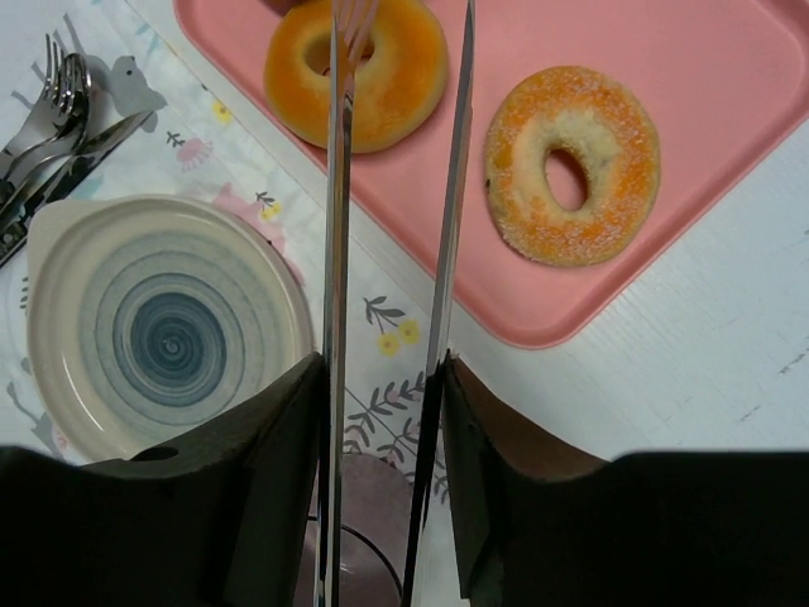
Relative to the gripper, how far over to the left or right is the tray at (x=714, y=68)? Give it in meters. A rough figure will do. Answer: right 0.16
Current distance from fingertips to the plate at (x=167, y=315)? Give it in meters. A rough figure will do. Answer: 0.22
Robot self-check: advance 0.3 m in gripper direction; still short of the tray? True or false? Answer: false
